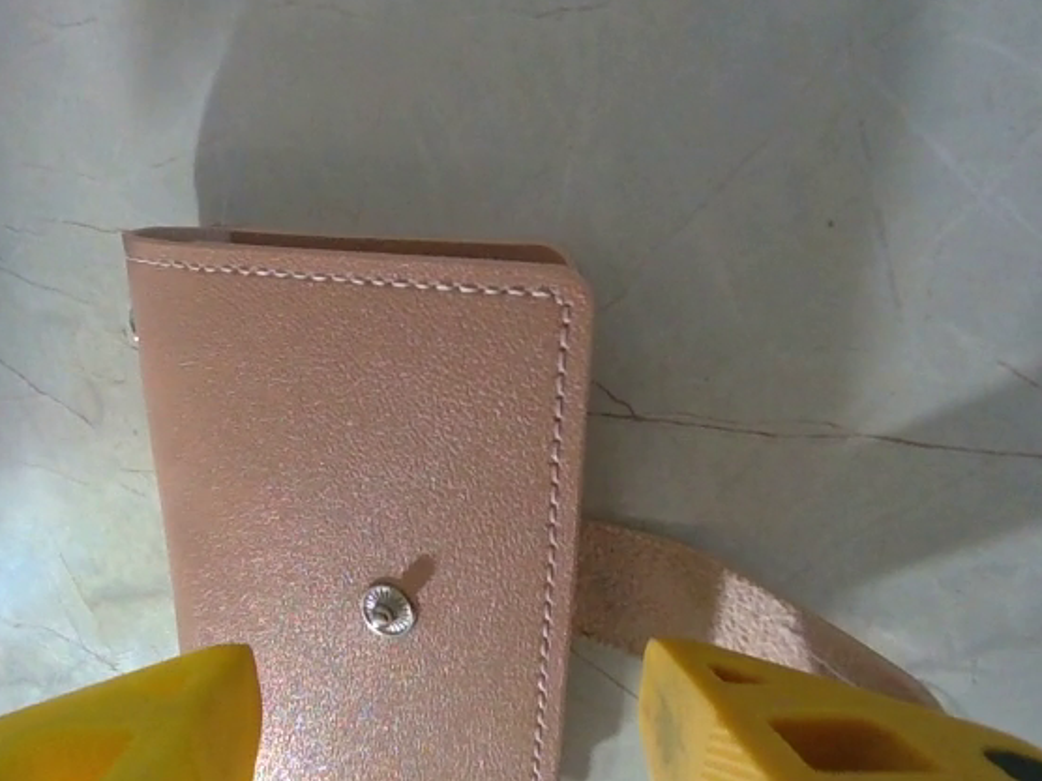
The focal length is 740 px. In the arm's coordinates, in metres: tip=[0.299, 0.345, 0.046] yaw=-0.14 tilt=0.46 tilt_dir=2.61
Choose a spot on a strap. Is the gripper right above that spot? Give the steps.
Strap: at (645, 589)
Spot straight below the gripper: (485, 628)
Error right in the picture ≈ 0.020 m
Error up in the picture ≈ 0.003 m
Picture right, in the arm's axes = (cos(yaw), sin(yaw)) = (cos(-0.14), sin(-0.14)) = (0.990, -0.140)
Picture up, in the arm's axes = (-sin(yaw), cos(yaw)) = (0.140, 0.990)
Move = error right * picture right + error up * picture up = 0.020 * (0.990, -0.140) + 0.003 * (0.140, 0.990) = (0.020, 0.000) m
Target = tip + move = (0.299, 0.345) + (0.020, 0.000) = (0.319, 0.345) m
Length of the move = sqrt(0.020^2 + 0.000^2) = 0.02000 m
Lined up (within 0.02 m)? 0.02000 >= 0.02, so no
